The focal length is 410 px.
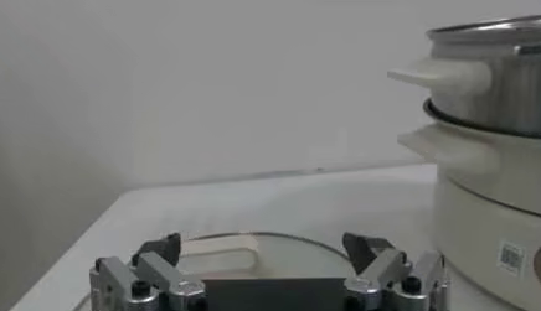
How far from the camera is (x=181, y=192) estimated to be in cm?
66.9

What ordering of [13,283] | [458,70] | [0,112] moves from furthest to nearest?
1. [13,283]
2. [0,112]
3. [458,70]

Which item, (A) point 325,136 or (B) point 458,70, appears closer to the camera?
(B) point 458,70

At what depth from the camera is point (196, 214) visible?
22.72 inches

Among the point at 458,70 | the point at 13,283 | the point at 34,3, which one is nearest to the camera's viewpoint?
the point at 458,70

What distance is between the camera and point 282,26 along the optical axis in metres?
0.641

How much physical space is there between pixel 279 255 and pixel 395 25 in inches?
16.01

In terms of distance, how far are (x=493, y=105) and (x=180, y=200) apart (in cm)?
46.5

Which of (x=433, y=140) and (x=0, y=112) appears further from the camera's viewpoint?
(x=0, y=112)

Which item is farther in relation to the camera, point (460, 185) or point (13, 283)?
point (13, 283)

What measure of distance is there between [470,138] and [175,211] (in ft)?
1.358

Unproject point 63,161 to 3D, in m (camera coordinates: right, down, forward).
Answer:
(-0.372, 0.011, 0.706)

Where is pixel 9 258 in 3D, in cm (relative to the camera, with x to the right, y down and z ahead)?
(-51.2, 20.2, 76.4)

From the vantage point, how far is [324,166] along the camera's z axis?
27.76 inches

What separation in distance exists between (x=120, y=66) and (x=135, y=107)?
0.235 ft

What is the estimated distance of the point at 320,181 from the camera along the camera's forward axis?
658 mm

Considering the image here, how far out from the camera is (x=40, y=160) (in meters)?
0.705

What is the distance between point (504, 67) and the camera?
28.9 cm

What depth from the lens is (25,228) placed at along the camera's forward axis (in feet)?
2.444

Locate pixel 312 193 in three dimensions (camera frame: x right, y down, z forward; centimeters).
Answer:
(6.0, 5.7, 61.7)

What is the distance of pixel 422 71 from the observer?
33.2 cm

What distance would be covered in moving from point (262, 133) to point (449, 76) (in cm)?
40.9

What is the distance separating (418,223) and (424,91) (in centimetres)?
26.1
